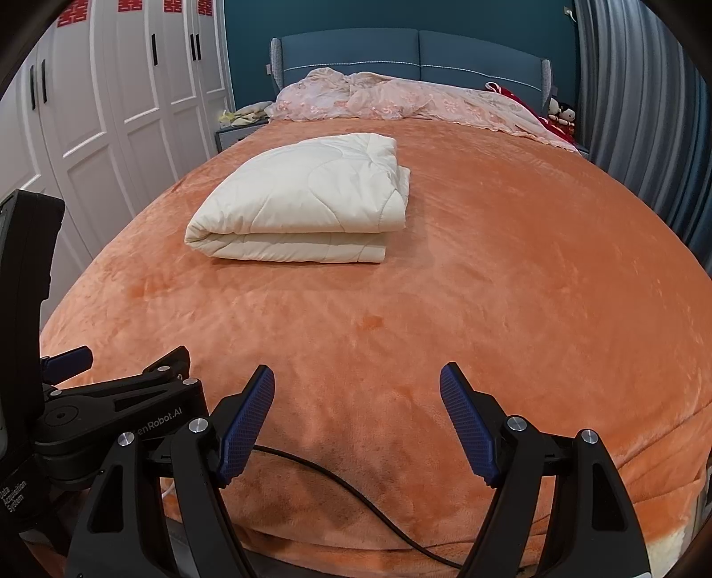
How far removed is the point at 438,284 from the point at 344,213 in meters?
0.125

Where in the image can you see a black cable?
(338, 480)

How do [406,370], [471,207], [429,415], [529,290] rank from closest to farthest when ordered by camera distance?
[429,415]
[406,370]
[529,290]
[471,207]

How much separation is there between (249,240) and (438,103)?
53.33 inches

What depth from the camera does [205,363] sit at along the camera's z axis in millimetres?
225

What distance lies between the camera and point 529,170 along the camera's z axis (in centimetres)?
61.0

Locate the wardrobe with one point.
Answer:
(111, 98)

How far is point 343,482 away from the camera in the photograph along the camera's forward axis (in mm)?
154

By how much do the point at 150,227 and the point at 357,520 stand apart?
1.960ft

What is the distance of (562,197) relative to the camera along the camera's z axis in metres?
0.487

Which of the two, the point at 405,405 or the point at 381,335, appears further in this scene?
the point at 381,335

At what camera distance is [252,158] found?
14.43 inches

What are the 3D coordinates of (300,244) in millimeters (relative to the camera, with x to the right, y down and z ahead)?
(-63, -60, 306)

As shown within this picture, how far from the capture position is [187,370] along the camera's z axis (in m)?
0.146

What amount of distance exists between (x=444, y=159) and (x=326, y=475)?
70.2cm

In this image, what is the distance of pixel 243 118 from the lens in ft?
4.882

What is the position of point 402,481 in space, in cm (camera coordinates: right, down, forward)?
(3.1, 12.2, 15.2)

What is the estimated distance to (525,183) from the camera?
0.524 metres

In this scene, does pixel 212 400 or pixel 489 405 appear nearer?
pixel 489 405
